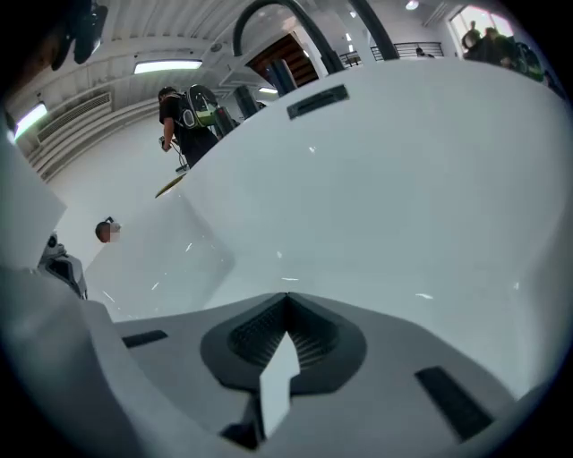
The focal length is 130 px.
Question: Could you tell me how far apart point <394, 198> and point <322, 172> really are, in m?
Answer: 0.12 m

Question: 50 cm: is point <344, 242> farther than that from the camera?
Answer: Nope

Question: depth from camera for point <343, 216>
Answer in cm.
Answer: 24 cm

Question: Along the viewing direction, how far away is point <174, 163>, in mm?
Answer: 2153 mm

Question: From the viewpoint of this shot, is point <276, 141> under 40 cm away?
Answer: Yep

